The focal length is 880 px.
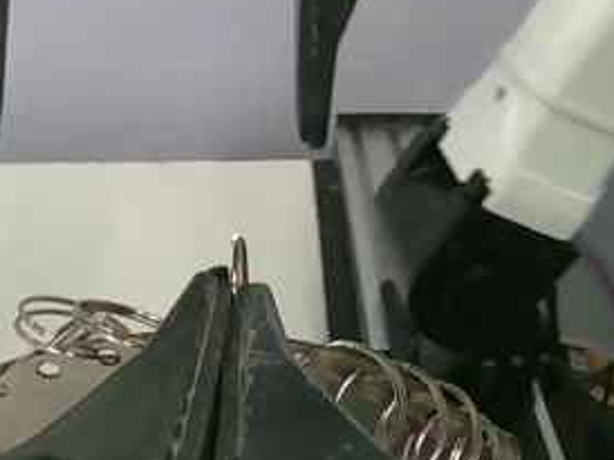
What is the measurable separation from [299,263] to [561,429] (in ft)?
0.621

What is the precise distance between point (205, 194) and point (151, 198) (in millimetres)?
38

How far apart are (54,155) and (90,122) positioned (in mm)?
45

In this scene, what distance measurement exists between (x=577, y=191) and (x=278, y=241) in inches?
10.28

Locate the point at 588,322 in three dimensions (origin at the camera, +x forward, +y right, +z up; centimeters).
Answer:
(53.4, 16.6, -5.4)

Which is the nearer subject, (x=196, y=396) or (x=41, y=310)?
(x=196, y=396)

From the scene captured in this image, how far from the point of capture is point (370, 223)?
23.91 inches

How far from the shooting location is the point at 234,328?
0.118 meters

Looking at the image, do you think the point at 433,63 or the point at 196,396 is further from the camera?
the point at 433,63

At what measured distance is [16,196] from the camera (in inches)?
24.27

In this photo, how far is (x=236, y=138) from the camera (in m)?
0.712

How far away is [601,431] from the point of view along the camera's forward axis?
0.461 m

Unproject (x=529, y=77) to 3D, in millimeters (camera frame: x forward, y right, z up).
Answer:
(346, 87, 60)

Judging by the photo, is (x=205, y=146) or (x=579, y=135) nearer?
(x=579, y=135)

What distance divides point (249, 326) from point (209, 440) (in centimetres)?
3.5

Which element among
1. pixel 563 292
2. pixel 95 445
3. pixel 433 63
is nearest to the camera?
pixel 95 445

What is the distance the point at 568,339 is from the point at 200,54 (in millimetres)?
338

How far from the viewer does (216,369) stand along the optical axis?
10.2cm

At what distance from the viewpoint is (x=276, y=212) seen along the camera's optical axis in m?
0.611

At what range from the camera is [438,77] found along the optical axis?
690 mm

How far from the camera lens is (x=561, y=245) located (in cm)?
36.9

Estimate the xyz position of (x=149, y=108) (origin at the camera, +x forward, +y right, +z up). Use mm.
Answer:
(693, -126, 96)

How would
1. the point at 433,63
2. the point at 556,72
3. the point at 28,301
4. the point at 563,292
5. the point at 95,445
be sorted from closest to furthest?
the point at 95,445, the point at 556,72, the point at 28,301, the point at 563,292, the point at 433,63
